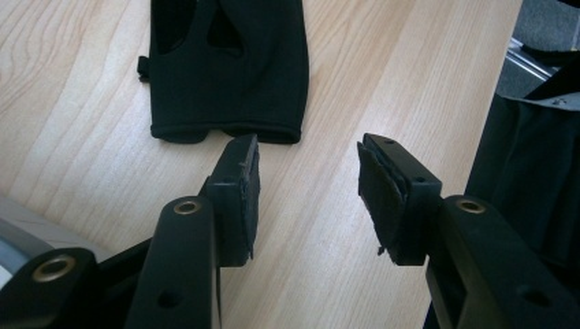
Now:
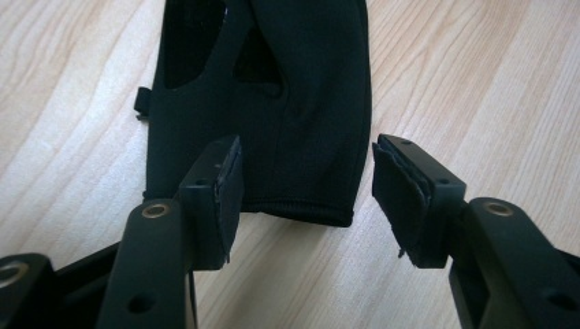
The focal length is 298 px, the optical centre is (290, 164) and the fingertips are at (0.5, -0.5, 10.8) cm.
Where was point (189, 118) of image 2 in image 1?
[178, 75]
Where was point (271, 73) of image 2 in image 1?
[234, 41]
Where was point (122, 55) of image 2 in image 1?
[122, 36]
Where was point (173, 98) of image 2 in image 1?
[165, 61]
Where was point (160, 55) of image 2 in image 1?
[152, 33]
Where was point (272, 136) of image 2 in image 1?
[239, 85]
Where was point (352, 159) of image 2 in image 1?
[296, 94]
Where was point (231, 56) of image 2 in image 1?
[204, 31]
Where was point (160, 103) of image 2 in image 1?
[156, 66]
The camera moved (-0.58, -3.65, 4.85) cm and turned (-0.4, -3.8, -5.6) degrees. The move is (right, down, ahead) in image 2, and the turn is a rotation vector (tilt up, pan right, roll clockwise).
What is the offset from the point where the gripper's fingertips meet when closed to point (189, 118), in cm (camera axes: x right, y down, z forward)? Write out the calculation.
In image 1: (178, 75)
Lens distortion: small
Corrected for the turn = (178, 75) rotated by (0.4, 3.8, 5.6) degrees = (209, 65)
Shift in y = 65 - 118 = -53 px
Pixels from centre = 65 - 164 = -99 px
Depth = (focal length * move down - pixels from centre * move ahead) / shift = (298 * (-3.65) - (-99) * 4.85) / (-53) = (-1087.7 - (-480.15)) / (-53) = -607.55 / (-53) = 11.5 cm
Right of the camera = (x - centre x) * depth / focal length = (189 - 290) * 11.5 / 298 = -3.9 cm
Down from the camera = (y - centre y) * depth / focal length = (118 - 164) * 11.5 / 298 = -1.8 cm
Offset = (right, down, depth) - fingertips = (-3.9, -1.8, 11.5) - (0.5, -0.5, 10.8) = (-4.4, -1.3, 0.7) cm
Between the fingers? maybe
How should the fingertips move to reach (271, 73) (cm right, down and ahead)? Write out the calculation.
In image 1: (234, 41)
Lens distortion: small
Corrected for the turn = (234, 41) rotated by (0.4, 3.8, 5.6) degrees = (266, 36)
Shift in y = 36 - 73 = -37 px
Pixels from centre = 36 - 164 = -128 px
Depth = (focal length * move down - pixels from centre * move ahead) / shift = (298 * (-3.65) - (-128) * 4.85) / (-37) = (-1087.7 - (-620.8)) / (-37) = -466.9 / (-37) = 12.6 cm
Right of the camera = (x - centre x) * depth / focal length = (271 - 290) * 12.6 / 298 = -0.8 cm
Down from the camera = (y - centre y) * depth / focal length = (73 - 164) * 12.6 / 298 = -3.8 cm
Offset = (right, down, depth) - fingertips = (-0.8, -3.8, 12.6) - (0.5, -0.5, 10.8) = (-1.3, -3.3, 1.8) cm
Between the fingers? no
